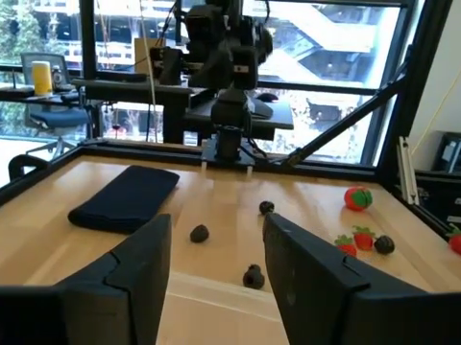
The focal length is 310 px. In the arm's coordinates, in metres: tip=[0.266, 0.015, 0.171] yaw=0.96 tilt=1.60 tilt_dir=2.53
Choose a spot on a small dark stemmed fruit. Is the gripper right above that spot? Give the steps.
Small dark stemmed fruit: at (255, 278)
Spot straight below the gripper: below the image
Offset right in the image ≈ 0.077 m
Offset up in the image ≈ 0.208 m
Image right, in the arm's axes = (cos(yaw), sin(yaw)) = (cos(0.96), sin(0.96)) = (0.574, 0.819)
Image up, in the arm's axes = (-sin(yaw), cos(yaw)) = (-0.819, 0.574)
Move = offset right × image right + offset up × image up = 0.077 × (0.574, 0.819) + 0.208 × (-0.819, 0.574) = (-0.126, 0.182) m
New position = tip + move = (0.266, 0.015) + (-0.126, 0.182) = (0.140, 0.197) m
Distance to move = √((-0.126)² + 0.182²) = 0.221 m
Lined up (within 0.02 m)? 0.221 ≥ 0.02, so no
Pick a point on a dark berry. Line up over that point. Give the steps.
Dark berry: at (200, 234)
Spot straight below the gripper: below the image
Offset right in the image ≈ 0.014 m
Offset up in the image ≈ 0.305 m
Image right, in the arm's axes = (cos(yaw), sin(yaw)) = (cos(0.96), sin(0.96)) = (0.574, 0.819)
Image up, in the arm's axes = (-sin(yaw), cos(yaw)) = (-0.819, 0.574)
Move = offset right × image right + offset up × image up = 0.014 × (0.574, 0.819) + 0.305 × (-0.819, 0.574) = (-0.242, 0.187) m
New position = tip + move = (0.266, 0.015) + (-0.242, 0.187) = (0.024, 0.202) m
Distance to move = √((-0.242)² + 0.187²) = 0.306 m
Lined up before the move (within 0.02 m)? 0.306 ≥ 0.02, so no
